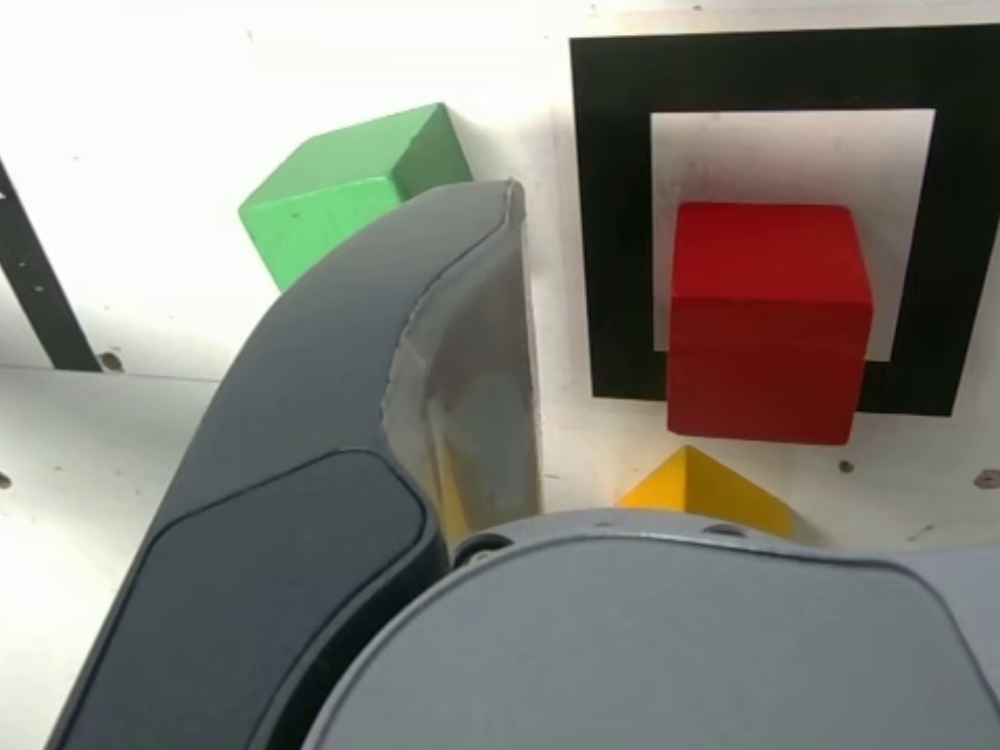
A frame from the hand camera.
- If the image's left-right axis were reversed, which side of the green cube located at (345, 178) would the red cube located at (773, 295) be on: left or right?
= left
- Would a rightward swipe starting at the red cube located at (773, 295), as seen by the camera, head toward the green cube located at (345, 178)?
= no
